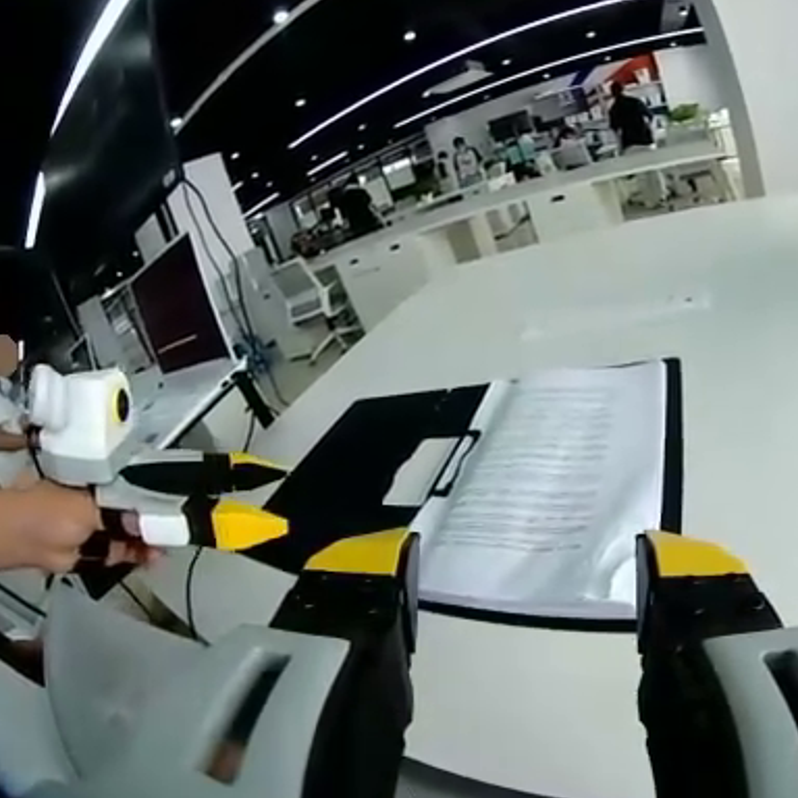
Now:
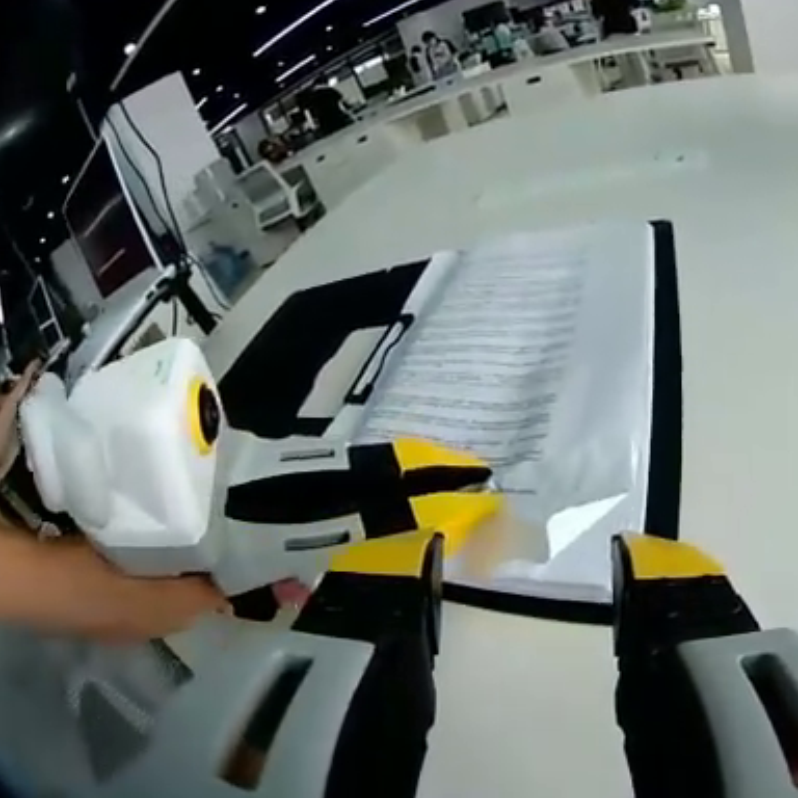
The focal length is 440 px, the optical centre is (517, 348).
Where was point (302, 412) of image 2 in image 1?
[387, 500]
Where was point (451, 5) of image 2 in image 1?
[478, 111]
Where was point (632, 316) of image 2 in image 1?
[648, 436]
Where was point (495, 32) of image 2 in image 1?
[519, 142]
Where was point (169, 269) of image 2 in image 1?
[242, 363]
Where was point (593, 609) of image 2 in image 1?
[621, 623]
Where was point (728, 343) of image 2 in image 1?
[715, 453]
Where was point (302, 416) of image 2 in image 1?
[388, 503]
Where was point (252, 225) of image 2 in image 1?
[284, 318]
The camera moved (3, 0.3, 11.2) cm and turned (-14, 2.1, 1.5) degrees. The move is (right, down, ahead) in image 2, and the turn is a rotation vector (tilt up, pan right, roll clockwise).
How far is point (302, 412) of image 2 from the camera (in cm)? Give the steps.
Match in image 1: (387, 500)
Lens distortion: too large to triangulate
Estimated depth ≈ 32.8 cm
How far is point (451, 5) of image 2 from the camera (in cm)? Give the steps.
Match in image 1: (478, 111)
Lens distortion: too large to triangulate
Estimated depth ≈ 447.8 cm
